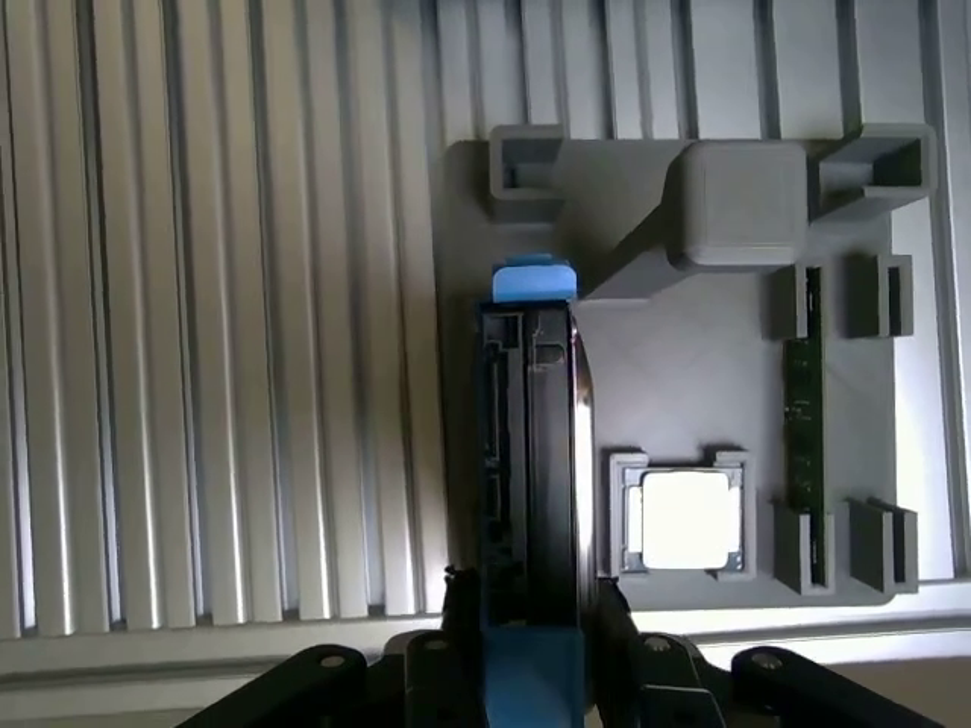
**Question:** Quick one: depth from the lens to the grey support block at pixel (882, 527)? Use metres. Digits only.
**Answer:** 0.249

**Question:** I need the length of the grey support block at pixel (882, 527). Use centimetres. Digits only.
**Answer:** 3.7

